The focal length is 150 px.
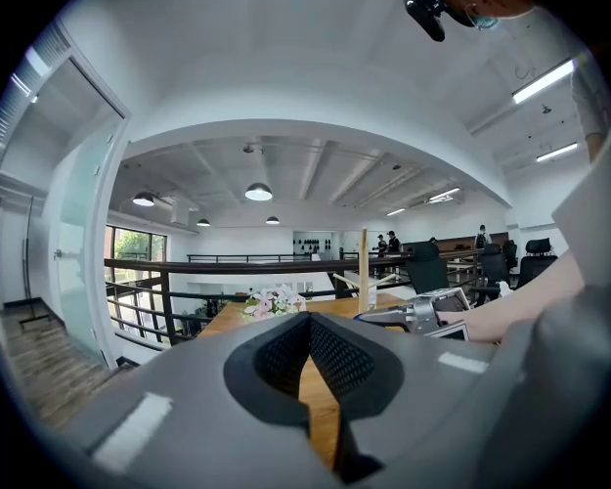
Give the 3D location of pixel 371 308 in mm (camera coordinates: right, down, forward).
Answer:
(281, 273, 564)

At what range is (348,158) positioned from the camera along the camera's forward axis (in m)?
3.676

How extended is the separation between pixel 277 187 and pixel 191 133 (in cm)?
453.3

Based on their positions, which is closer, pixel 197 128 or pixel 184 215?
pixel 197 128

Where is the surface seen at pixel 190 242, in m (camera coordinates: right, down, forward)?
(-5.497, -0.098, 5.998)

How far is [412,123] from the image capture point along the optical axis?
1.201 m

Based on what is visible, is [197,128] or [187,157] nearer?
[197,128]

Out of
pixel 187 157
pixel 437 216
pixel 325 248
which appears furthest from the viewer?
pixel 325 248

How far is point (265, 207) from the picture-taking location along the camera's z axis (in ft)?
21.369

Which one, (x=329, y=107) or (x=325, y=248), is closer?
(x=329, y=107)

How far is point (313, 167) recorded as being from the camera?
403.5 cm

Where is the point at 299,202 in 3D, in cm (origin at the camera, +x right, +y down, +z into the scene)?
(-27.7, -195.2, 673.3)

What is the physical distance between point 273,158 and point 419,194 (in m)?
5.662

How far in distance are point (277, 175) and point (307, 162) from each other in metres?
1.143

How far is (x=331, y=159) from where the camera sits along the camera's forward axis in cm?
377.1

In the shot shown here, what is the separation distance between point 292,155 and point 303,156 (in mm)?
293

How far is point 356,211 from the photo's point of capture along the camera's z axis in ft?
23.319

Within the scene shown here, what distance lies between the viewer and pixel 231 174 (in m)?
3.999

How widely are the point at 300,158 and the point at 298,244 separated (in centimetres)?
405.7

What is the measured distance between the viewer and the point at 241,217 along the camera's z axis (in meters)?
6.344

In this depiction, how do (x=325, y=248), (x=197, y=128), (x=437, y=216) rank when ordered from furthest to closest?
(x=325, y=248) → (x=437, y=216) → (x=197, y=128)

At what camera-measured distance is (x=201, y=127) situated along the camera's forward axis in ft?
2.991

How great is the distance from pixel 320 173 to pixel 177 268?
460.0cm
